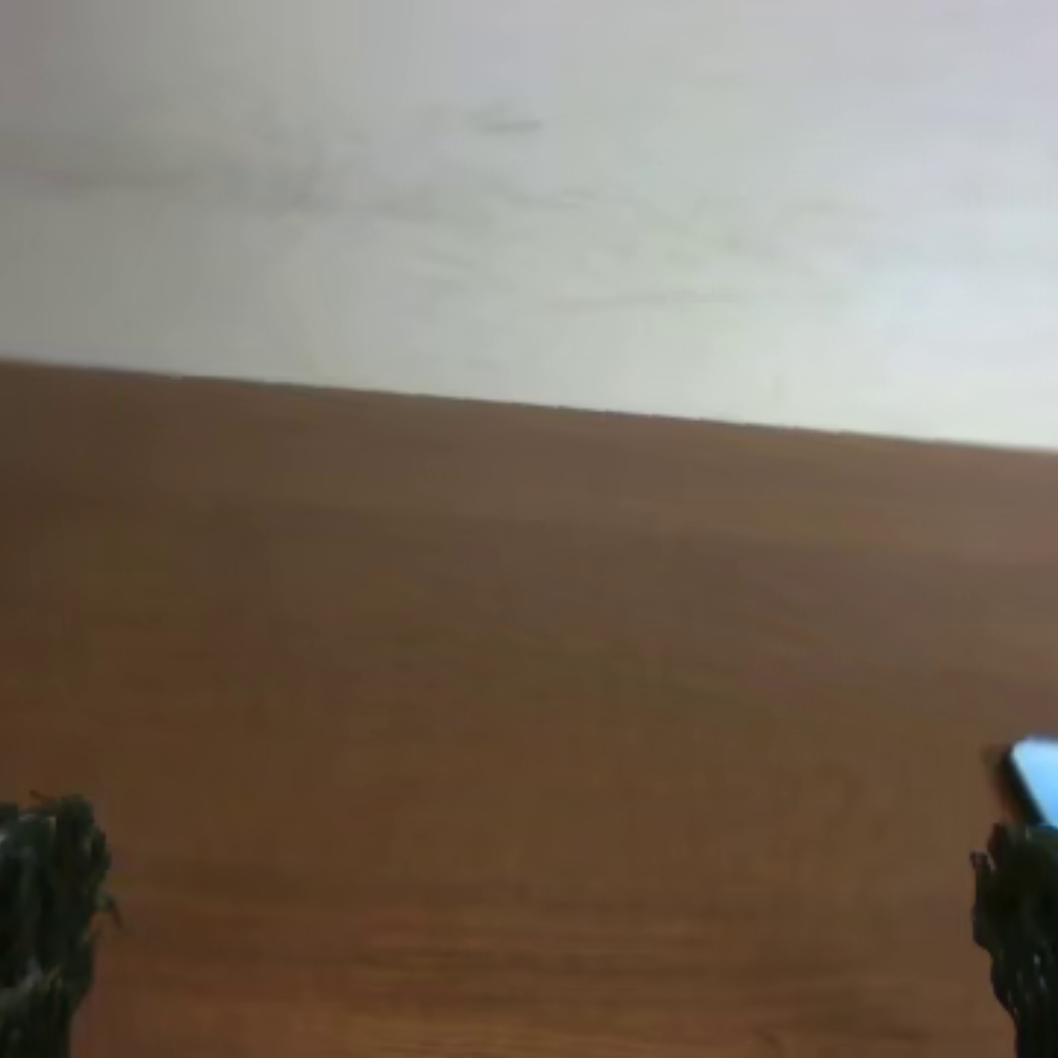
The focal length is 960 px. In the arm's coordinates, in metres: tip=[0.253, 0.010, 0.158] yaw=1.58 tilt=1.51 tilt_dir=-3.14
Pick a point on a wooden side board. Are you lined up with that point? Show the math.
Wooden side board: pixel (521, 692)
Spot straight below the gripper: below the image
Error right in the image ≈ -0.004 m
Error up in the image ≈ 0.231 m
Image right, in the arm's axes = (cos(yaw), sin(yaw)) = (cos(1.58), sin(1.58)) = (-0.009, 1.000)
Image up, in the arm's axes = (-sin(yaw), cos(yaw)) = (-1.000, -0.009)
Move = error right × image right + error up × image up = -0.004 × (-0.009, 1.000) + 0.231 × (-1.000, -0.009) = (-0.231, -0.006) m
Goal = tip + move = (0.253, 0.010) + (-0.231, -0.006) = (0.022, 0.004) m
Length of the move = √((-0.231)² + (-0.006)²) = 0.231 m
Lined up (within 0.02 m)? 0.231 ≥ 0.02, so no
